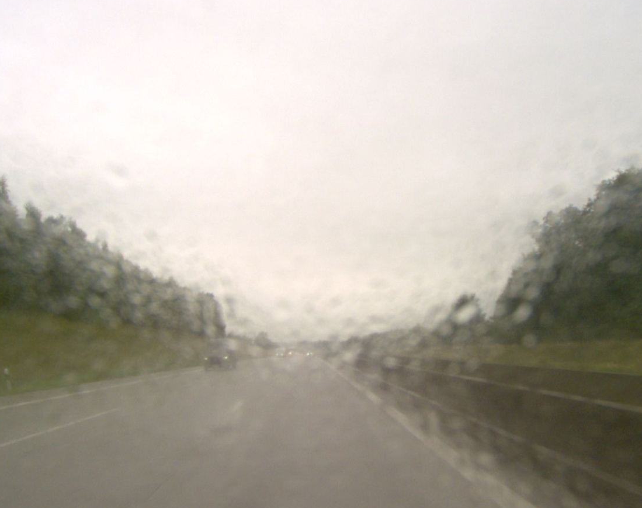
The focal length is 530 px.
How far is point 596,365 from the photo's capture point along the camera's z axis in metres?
46.6

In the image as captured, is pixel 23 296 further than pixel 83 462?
Yes

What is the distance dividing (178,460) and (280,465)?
1.70 meters

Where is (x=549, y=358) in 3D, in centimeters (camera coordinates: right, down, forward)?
(2464, 1155, 5717)

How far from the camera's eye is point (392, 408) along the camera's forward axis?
13.4 m

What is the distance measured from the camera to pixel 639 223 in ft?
227

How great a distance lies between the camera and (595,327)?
72.6 meters

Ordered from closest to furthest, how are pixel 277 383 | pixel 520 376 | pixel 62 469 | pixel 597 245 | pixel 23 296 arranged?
pixel 62 469 → pixel 520 376 → pixel 277 383 → pixel 23 296 → pixel 597 245

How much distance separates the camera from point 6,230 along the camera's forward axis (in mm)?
43479

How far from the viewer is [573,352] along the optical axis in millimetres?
54666

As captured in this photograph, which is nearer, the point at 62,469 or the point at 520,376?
the point at 62,469

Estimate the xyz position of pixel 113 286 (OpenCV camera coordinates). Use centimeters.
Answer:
(-2584, 431, 6544)

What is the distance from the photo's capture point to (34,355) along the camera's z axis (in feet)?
107

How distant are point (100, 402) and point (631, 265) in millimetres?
65413

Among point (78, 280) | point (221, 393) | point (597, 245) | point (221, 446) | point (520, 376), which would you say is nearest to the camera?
point (221, 446)

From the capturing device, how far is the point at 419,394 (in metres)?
12.7

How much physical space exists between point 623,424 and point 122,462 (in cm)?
851

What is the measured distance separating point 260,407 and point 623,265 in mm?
66012

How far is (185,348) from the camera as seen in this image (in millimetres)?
75922

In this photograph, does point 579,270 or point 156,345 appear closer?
point 156,345

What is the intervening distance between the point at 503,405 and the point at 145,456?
5536mm

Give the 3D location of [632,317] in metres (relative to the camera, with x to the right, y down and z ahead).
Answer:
(35.10, 7.57, 61.05)

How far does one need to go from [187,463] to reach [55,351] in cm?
3499
